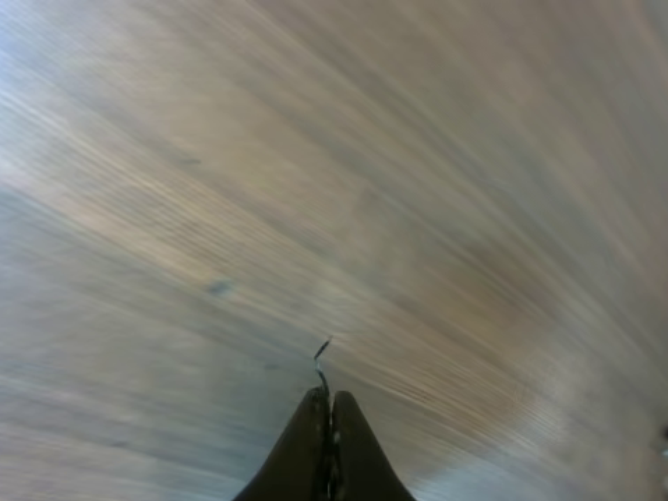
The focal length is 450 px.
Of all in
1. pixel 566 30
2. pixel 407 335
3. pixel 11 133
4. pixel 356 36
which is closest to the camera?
pixel 11 133

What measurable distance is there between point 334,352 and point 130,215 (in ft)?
0.455

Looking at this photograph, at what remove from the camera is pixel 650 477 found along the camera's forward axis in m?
0.501

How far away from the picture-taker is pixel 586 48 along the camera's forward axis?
1.172 feet

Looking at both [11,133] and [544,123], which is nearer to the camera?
[11,133]

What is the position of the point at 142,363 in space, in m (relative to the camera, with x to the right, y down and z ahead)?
(-0.094, 0.056, 0.221)

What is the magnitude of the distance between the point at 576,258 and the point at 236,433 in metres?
0.309

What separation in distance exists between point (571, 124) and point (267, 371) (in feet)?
0.990

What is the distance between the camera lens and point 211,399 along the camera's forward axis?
9.46 inches

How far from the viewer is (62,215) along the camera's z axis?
0.648ft

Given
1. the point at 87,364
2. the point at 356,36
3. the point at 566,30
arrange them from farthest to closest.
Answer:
the point at 566,30 → the point at 356,36 → the point at 87,364

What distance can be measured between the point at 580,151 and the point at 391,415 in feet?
0.858

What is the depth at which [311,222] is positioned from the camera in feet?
0.844

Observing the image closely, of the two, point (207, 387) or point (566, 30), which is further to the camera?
point (566, 30)

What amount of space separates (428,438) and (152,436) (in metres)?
0.191

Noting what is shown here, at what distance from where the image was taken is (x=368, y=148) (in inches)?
10.62

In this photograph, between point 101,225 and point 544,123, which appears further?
point 544,123

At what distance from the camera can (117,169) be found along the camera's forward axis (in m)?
0.206

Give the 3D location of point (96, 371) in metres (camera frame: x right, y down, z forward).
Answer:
(-0.112, 0.057, 0.212)

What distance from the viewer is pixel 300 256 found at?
256 mm

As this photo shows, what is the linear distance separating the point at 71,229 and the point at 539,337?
1.124 feet

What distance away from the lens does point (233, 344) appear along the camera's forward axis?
0.243 metres

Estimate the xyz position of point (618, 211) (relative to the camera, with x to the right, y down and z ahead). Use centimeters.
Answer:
(25.8, -3.5, 40.6)
